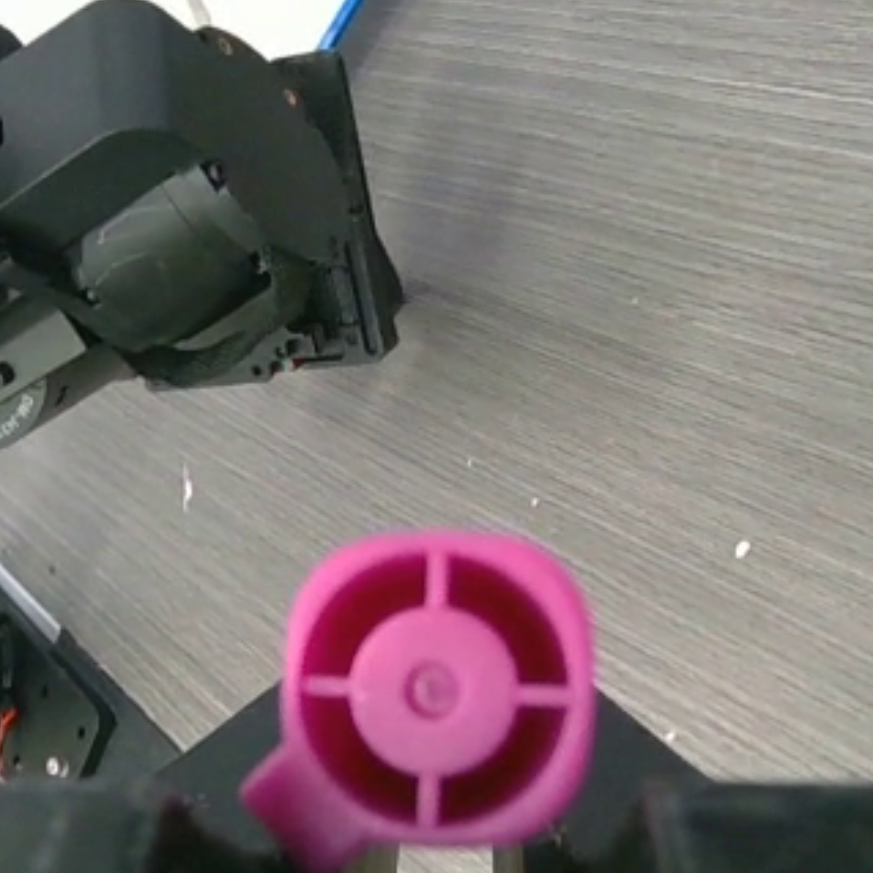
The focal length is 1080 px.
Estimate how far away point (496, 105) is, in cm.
42.7
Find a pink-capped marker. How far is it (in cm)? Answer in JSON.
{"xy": [441, 658], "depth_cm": 6.4}
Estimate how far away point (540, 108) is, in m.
0.41
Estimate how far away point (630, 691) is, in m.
0.34
